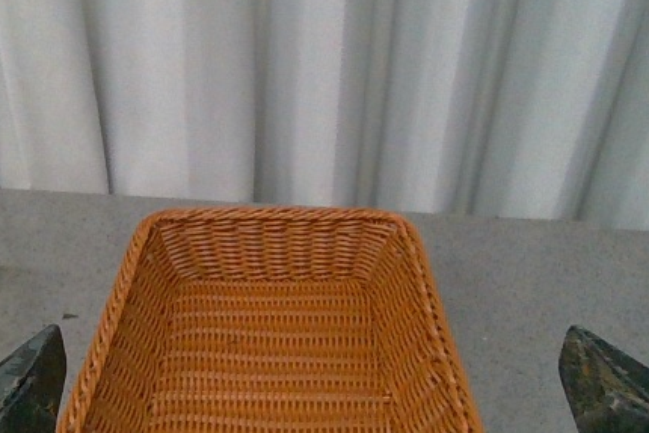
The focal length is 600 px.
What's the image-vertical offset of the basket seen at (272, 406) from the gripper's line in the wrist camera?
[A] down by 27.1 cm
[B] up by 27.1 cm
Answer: [A]
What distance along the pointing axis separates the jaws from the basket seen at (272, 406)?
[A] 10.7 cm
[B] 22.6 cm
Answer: [B]
